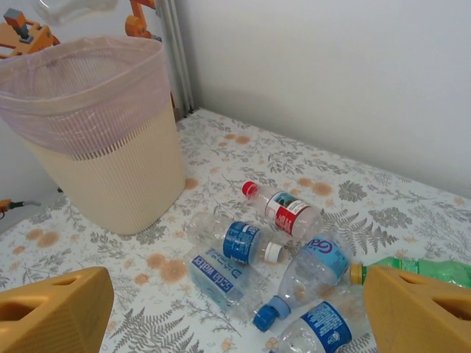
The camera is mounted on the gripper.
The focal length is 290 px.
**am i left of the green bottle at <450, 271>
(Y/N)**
Y

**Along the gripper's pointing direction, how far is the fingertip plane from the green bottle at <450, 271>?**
roughly 22.6 cm

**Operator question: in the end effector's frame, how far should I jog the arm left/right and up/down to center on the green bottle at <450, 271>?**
29.3 cm to the right and 21.9 cm down

